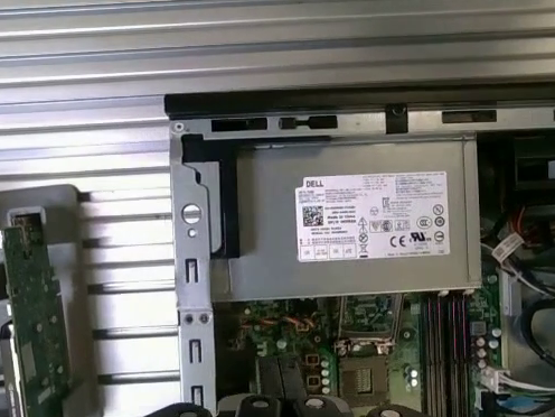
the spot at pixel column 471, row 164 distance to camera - 23.3 centimeters
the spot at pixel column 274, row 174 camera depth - 22.4 centimeters
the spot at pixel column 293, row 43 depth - 38.5 centimeters
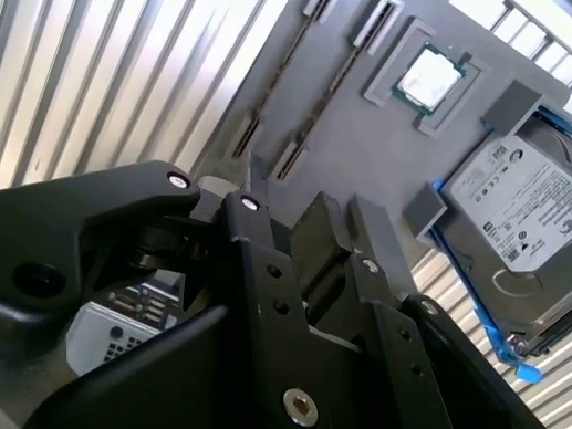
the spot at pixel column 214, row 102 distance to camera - 31.5 centimeters
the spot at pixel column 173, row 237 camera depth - 10.3 centimeters
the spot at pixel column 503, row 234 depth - 27.2 centimeters
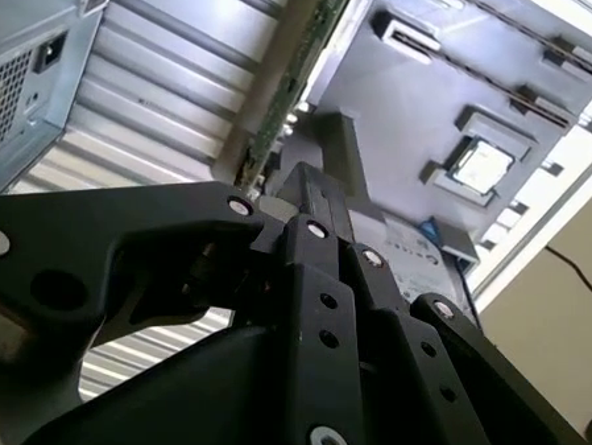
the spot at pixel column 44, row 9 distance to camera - 23.0 centimeters
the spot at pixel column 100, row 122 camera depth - 37.1 centimeters
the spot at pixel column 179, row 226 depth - 9.5 centimeters
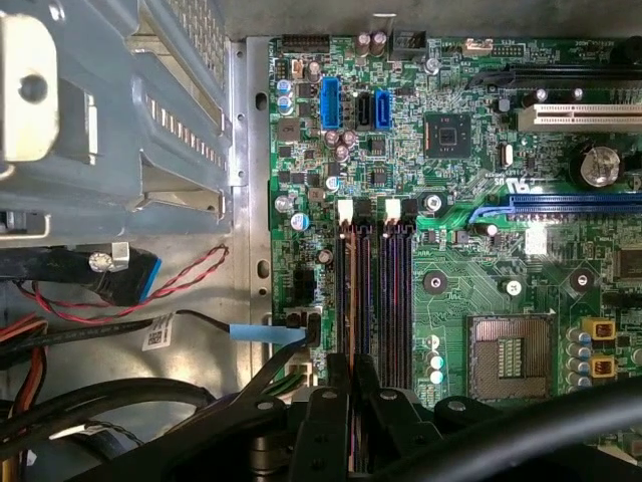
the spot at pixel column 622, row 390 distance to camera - 6.9 centimeters
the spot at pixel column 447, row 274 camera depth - 19.6 centimeters
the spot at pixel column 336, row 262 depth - 19.0 centimeters
